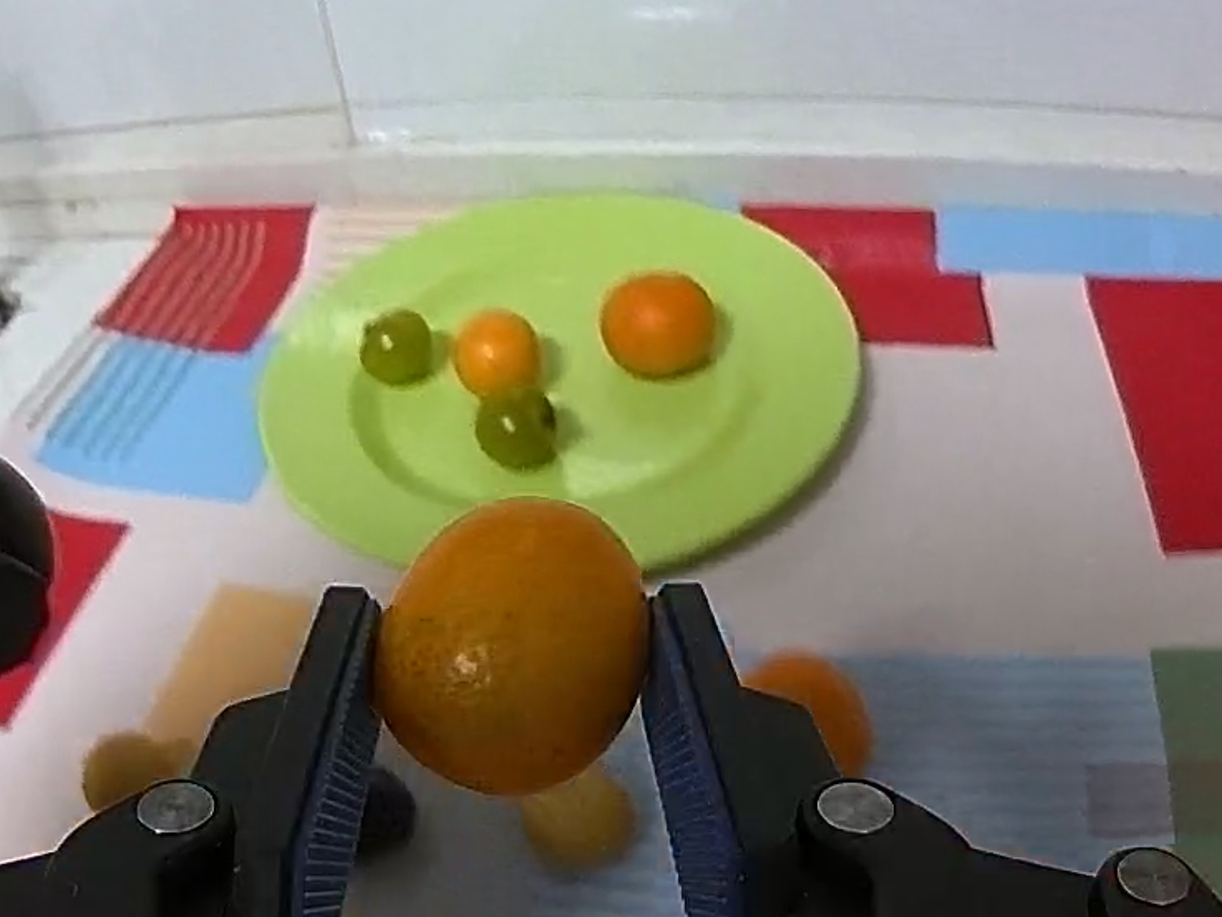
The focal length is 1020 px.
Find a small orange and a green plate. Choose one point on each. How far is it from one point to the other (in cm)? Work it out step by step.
Small orange: at (657, 325), depth ≈ 36.3 cm
Green plate: at (693, 460), depth ≈ 33.6 cm
Gap in the image plane ≈ 4.6 cm
Depth gap = 36.3 - 33.6 = 2.7 cm
Total distance = √(gap in the image plane² + depth gap²) = √(4.6² + 2.7²) = 5.3 cm
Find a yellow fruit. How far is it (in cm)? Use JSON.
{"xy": [509, 647], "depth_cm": 10.2}
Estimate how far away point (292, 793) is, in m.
0.078
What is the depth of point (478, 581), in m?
0.106
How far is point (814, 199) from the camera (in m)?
0.434
